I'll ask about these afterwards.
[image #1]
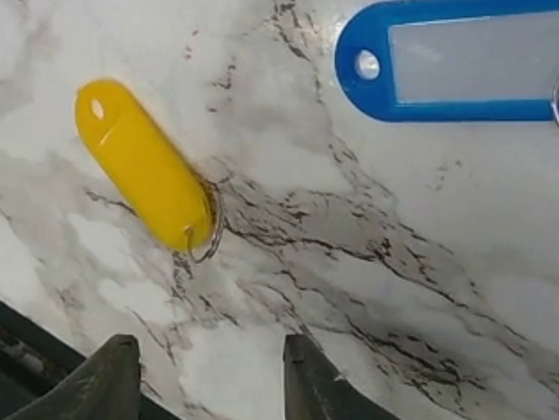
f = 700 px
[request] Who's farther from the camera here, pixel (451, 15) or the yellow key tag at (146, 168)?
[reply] The yellow key tag at (146, 168) is the farther one.
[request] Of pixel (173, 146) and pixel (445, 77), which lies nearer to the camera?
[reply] Pixel (445, 77), it seems.
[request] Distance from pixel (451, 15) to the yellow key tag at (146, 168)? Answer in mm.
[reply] Somewhere around 81 millimeters.
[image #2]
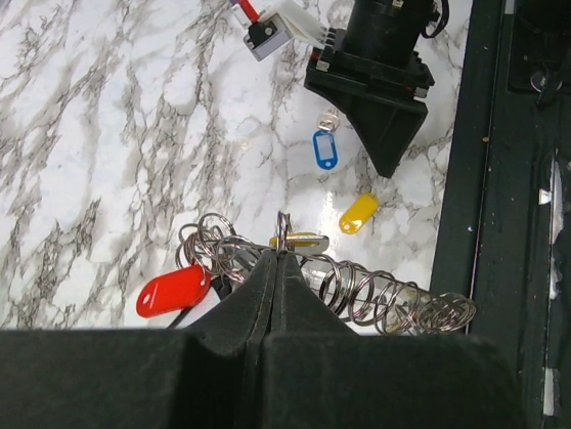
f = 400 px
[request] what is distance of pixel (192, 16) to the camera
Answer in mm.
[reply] Looks like 554 millimeters.
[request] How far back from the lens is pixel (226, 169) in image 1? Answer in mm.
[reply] I'd say 164 millimeters.
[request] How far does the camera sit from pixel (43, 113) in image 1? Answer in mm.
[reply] Roughly 188 millimeters.
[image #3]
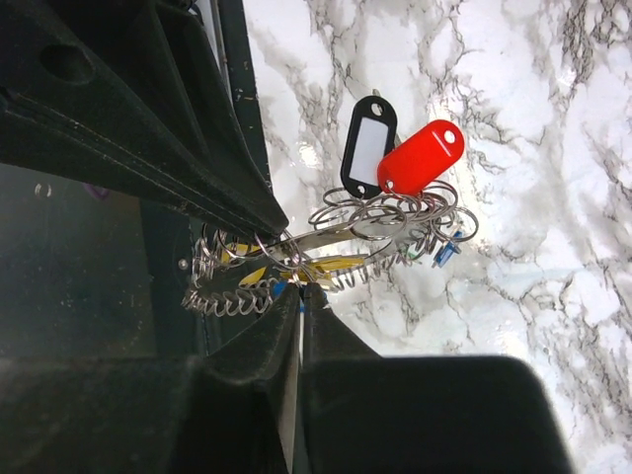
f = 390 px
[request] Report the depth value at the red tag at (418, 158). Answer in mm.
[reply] Looks like 175 millimeters.
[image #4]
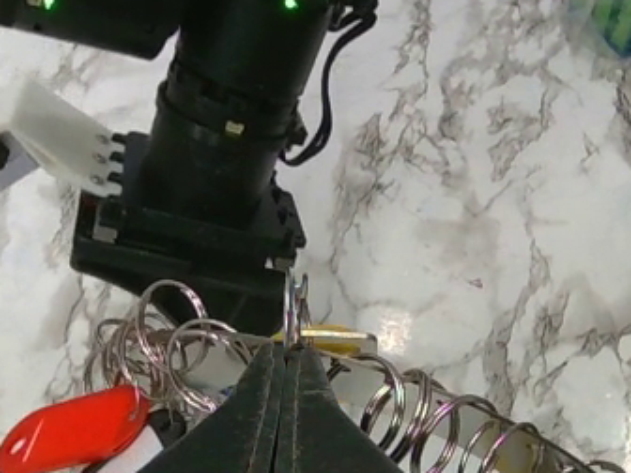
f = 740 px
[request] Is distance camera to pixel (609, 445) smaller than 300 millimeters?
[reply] No.
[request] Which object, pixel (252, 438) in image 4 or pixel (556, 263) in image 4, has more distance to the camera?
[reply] pixel (556, 263) in image 4
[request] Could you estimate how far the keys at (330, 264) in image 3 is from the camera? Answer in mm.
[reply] It's about 165 millimeters away.
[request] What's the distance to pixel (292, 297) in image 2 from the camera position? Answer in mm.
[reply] It's 98 millimeters away.
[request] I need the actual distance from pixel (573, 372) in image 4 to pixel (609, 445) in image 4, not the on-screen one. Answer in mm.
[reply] Around 44 millimeters.
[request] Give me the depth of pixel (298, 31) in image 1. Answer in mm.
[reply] That's 142 millimeters.
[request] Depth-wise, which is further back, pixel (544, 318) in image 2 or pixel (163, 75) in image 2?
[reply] It would be pixel (163, 75) in image 2.
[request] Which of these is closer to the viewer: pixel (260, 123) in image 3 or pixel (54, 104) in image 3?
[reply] Pretty sure it's pixel (54, 104) in image 3.
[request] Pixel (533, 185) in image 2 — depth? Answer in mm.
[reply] Approximately 381 millimeters.
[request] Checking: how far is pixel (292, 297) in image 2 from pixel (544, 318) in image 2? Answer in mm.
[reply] Somewhere around 334 millimeters.
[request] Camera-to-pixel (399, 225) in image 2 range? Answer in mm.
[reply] About 393 millimeters.
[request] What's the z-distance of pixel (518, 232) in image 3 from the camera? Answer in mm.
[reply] Somewhere near 331 millimeters.
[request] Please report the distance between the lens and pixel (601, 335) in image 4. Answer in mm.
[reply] 420 millimeters.
